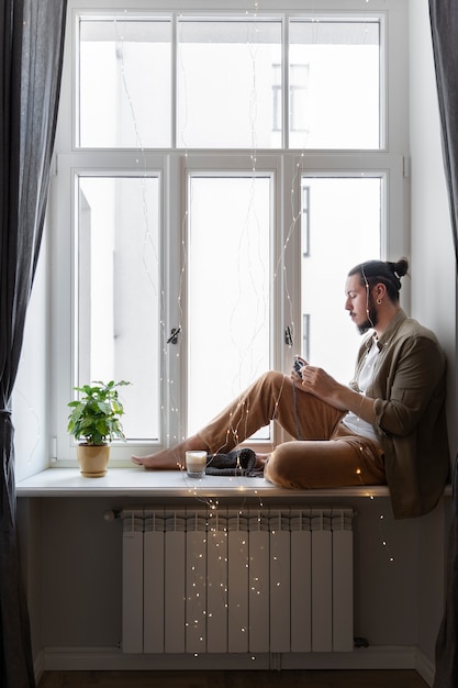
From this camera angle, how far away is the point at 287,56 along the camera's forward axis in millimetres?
2410

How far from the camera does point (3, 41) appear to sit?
186 cm

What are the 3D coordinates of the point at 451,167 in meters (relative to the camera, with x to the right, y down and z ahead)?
(0.67, -0.53, 1.92)

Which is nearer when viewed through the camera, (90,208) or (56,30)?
(56,30)

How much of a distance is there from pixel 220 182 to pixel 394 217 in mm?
670

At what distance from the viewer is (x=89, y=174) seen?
2.40 meters

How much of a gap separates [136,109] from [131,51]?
0.22 metres

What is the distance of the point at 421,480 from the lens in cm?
204

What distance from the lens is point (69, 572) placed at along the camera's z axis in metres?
2.27

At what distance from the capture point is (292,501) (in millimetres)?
2240

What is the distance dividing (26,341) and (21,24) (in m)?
0.97

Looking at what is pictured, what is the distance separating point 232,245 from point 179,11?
886 millimetres

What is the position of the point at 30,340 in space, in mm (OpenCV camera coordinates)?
(-678, -13, 2189)

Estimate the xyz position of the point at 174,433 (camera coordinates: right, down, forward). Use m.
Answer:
(-0.20, 0.33, 2.39)

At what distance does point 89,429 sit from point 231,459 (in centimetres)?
50

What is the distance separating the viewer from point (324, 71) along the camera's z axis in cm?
243

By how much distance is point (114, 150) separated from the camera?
238 centimetres

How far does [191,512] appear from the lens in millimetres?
2158

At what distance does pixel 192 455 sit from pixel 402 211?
3.90 ft

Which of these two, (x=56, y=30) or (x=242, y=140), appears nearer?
(x=56, y=30)
